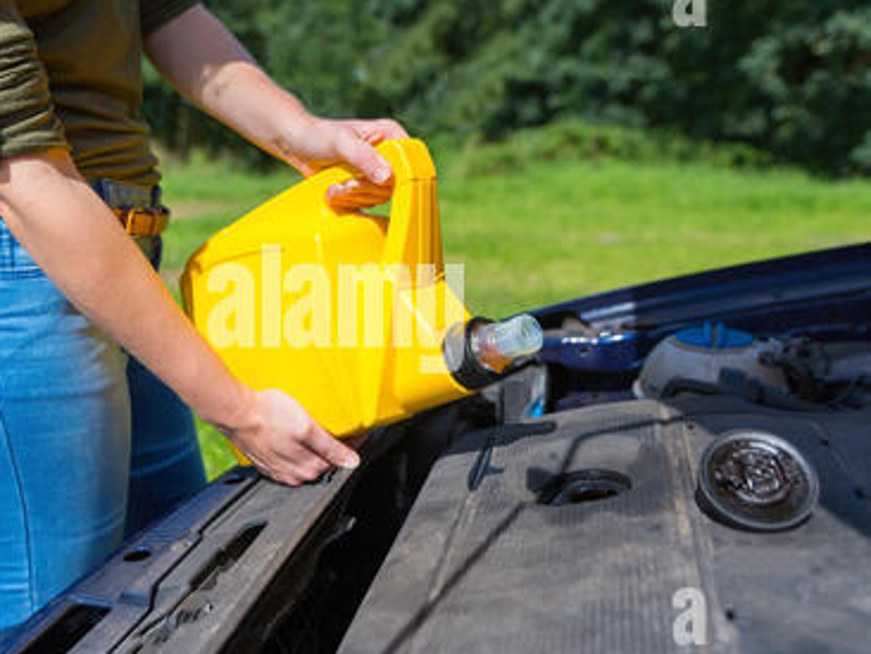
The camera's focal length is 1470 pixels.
Input: So is the surface at (3, 17) further from the camera than 50 centimeters, would you say?
1: Yes 2: No
Output: 1
Input: whether the yellow plastic jug is farther from the viewer than the surface at (793, 376)
1: No 2: Yes
Output: 1
Input: depth from camera for the blue jeans
1: 121 centimeters 2: 229 centimeters
Output: 1
Input: Which sits closer to the camera, the surface at (298, 393) or the surface at (491, 588), in this frame?
1: the surface at (298, 393) 2: the surface at (491, 588)
Output: 2
Input: How far into the scene is the oil filler cap, counting from the camera?
1: 47 centimeters 2: 73 centimeters 3: 113 centimeters 4: 31 centimeters
Output: 3
